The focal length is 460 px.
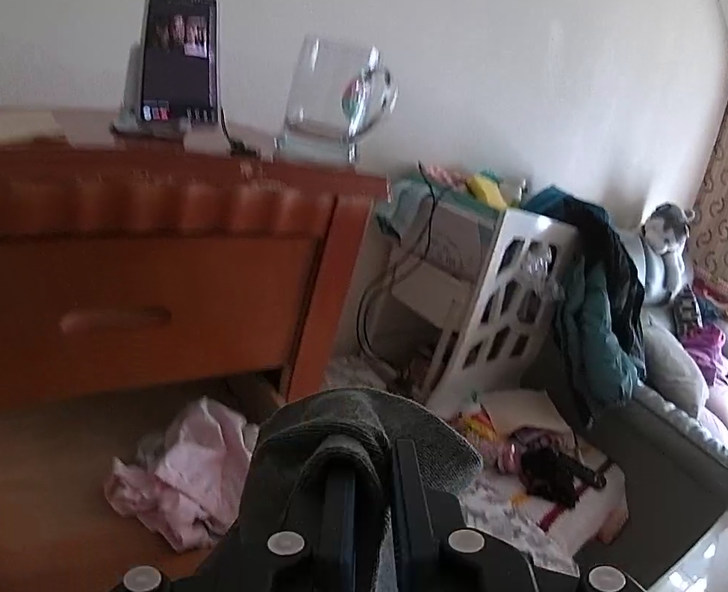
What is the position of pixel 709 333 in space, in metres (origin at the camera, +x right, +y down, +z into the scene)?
(1.843, 0.158, 1.944)

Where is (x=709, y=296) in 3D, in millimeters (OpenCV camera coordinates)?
(2694, -60, 2856)

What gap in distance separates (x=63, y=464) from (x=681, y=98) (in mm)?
2835

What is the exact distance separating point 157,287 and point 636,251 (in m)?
1.98

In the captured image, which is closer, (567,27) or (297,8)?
(297,8)

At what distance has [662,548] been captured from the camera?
33.55 inches

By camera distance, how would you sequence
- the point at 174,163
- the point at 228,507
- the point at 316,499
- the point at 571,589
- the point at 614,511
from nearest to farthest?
the point at 571,589, the point at 316,499, the point at 174,163, the point at 228,507, the point at 614,511

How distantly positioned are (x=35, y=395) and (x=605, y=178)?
76.42 inches

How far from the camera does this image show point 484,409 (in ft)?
3.23

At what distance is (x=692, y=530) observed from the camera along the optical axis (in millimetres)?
795

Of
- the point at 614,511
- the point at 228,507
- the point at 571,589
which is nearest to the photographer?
the point at 571,589

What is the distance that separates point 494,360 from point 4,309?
3.282 ft

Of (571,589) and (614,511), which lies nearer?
(571,589)

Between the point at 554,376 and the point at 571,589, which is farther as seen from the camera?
the point at 554,376

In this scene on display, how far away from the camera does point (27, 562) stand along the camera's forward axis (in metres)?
0.26

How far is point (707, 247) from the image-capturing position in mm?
3093

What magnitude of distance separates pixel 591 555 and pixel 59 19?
160.7 cm

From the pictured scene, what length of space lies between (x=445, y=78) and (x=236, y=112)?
1.590 ft

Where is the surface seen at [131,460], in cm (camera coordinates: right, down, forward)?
(-24.6, 16.9, 41.8)

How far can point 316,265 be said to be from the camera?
1.495 ft

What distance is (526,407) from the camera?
99.9 centimetres

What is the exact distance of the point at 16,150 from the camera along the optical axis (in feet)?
0.73

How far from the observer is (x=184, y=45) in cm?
35.9
